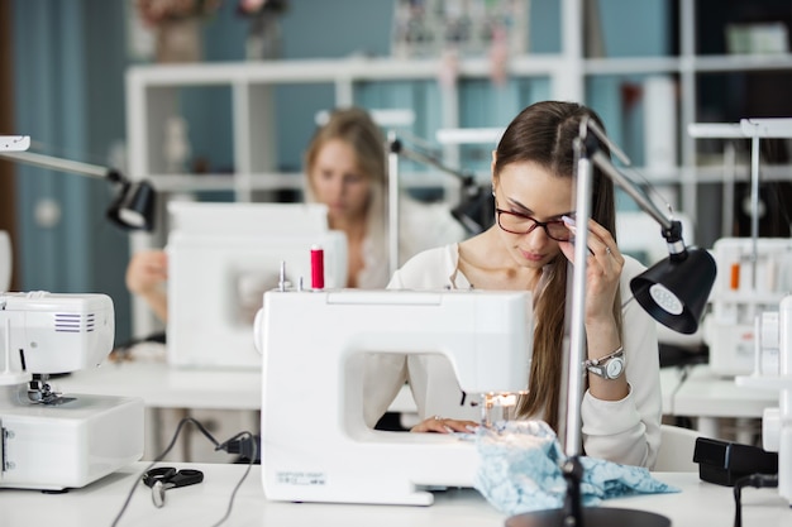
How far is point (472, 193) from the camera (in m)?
4.07
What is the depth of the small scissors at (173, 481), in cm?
273.6
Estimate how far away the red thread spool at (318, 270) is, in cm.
266.0
